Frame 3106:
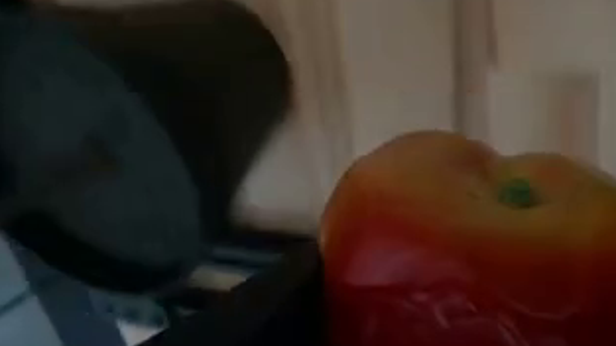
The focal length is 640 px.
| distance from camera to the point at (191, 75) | 0.240 m |
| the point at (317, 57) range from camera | 0.286 m |
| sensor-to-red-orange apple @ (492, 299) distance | 0.079 m |
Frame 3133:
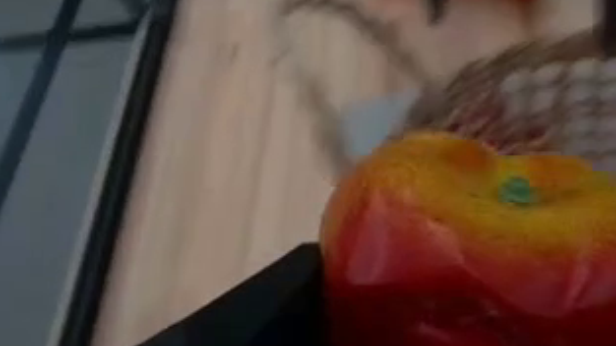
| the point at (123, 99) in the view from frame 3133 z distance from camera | 0.703 m |
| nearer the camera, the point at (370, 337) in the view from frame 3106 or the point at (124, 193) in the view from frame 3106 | The point at (370, 337) in the view from frame 3106 |
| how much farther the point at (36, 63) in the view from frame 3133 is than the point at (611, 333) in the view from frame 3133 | 2.145 m |
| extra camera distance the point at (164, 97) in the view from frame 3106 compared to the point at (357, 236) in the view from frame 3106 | 0.132 m |
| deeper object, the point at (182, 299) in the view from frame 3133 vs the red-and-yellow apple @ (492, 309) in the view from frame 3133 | The point at (182, 299) in the view from frame 3133 |
